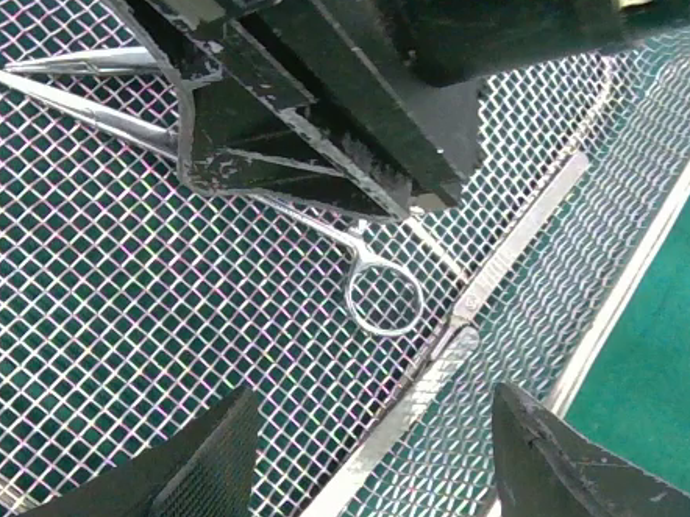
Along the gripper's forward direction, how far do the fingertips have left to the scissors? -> 0.117m
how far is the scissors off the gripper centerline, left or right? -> 0.081m left
